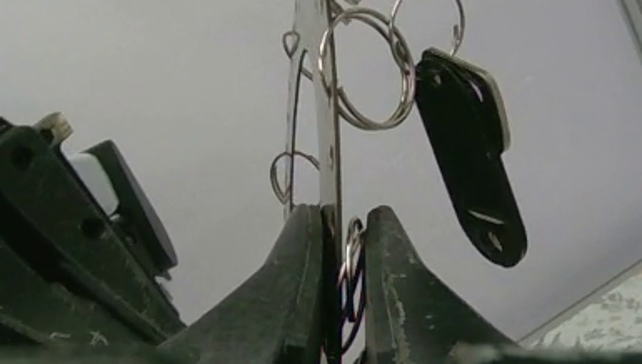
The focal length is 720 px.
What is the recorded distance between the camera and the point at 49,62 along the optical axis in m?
0.820

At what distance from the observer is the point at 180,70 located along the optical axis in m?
0.859

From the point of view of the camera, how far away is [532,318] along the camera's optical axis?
1.013 metres

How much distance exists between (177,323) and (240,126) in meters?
0.660

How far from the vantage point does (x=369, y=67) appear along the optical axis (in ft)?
3.021

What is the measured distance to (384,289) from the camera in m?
0.099

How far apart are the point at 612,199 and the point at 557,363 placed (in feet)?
3.555

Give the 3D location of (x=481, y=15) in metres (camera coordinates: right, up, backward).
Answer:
(0.217, 0.225, -0.955)

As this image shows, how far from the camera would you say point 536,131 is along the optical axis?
992 mm

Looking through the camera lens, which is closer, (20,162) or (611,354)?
(611,354)

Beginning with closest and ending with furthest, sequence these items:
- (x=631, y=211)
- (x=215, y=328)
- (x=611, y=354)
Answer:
1. (x=611, y=354)
2. (x=215, y=328)
3. (x=631, y=211)

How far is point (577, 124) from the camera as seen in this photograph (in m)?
1.008

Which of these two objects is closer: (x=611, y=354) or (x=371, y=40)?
(x=611, y=354)

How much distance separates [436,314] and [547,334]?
87.1cm

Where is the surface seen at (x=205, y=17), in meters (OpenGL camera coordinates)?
(-0.137, 0.198, -0.861)

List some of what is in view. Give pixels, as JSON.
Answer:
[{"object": "keys", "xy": [466, 151]}]

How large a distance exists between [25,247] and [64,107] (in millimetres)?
633

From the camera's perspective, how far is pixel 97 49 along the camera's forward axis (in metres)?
0.832
